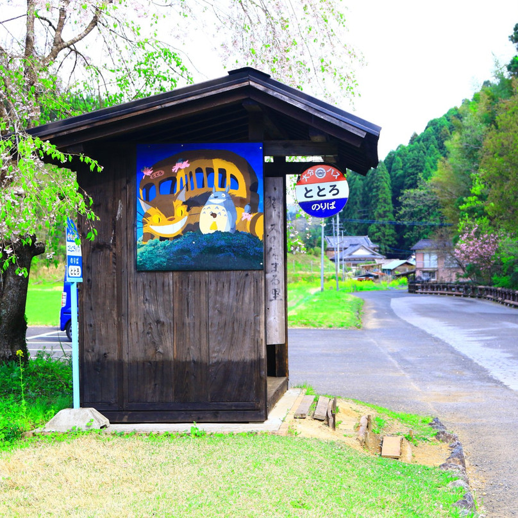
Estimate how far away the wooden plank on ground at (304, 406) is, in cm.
697.3
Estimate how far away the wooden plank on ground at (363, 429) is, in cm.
685.7
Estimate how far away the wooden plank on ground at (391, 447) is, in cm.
629.7
